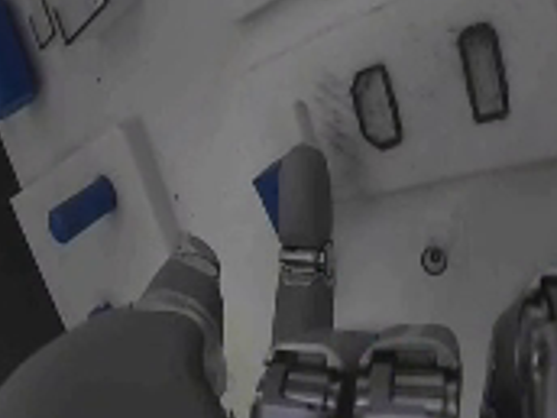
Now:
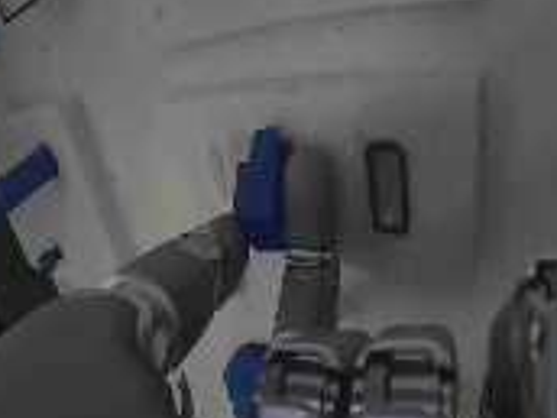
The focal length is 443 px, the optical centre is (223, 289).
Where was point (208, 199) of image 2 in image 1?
hidden
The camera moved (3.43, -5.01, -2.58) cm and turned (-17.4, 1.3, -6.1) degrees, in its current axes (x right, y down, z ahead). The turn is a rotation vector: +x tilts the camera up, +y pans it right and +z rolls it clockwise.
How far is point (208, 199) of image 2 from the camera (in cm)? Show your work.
Same point in image 1: hidden, so can't triangulate
Depth ≈ 16.7 cm
